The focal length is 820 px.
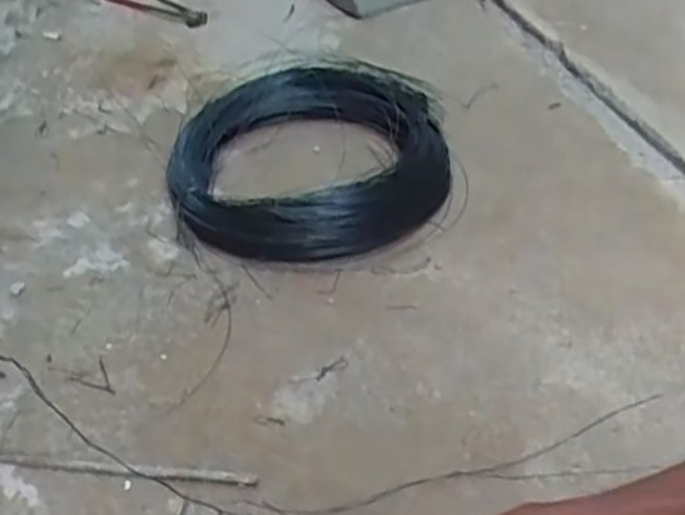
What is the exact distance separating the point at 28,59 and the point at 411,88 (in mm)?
546

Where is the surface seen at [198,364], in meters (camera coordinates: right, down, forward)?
(-0.127, 0.094, 0.720)

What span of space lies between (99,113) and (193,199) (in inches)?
9.98

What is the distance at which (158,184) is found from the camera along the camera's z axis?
35.15 inches

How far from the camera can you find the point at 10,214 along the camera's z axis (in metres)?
0.887

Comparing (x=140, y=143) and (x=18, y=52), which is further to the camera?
(x=18, y=52)

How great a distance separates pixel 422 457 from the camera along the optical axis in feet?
2.105

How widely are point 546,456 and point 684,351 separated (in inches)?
7.14

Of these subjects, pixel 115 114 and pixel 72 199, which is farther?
pixel 115 114

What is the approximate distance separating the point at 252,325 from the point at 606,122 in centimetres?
51.6

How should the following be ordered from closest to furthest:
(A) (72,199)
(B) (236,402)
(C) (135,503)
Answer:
1. (C) (135,503)
2. (B) (236,402)
3. (A) (72,199)

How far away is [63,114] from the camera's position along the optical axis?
1026 millimetres

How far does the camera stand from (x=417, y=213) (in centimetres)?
85.4

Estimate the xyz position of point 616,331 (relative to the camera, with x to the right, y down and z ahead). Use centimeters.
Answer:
(24.6, 6.6, 73.2)

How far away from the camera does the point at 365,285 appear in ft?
2.613

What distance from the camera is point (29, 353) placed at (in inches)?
28.91

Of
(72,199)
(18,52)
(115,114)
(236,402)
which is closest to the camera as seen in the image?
(236,402)

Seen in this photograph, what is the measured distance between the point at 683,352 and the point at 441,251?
0.784 feet

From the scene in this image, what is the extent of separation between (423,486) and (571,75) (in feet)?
2.155

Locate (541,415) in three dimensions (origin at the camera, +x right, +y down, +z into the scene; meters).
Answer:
(0.162, 0.128, 0.664)

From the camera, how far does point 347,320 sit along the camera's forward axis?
75.6cm

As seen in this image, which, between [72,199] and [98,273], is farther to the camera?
[72,199]

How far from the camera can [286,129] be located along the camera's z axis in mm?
947
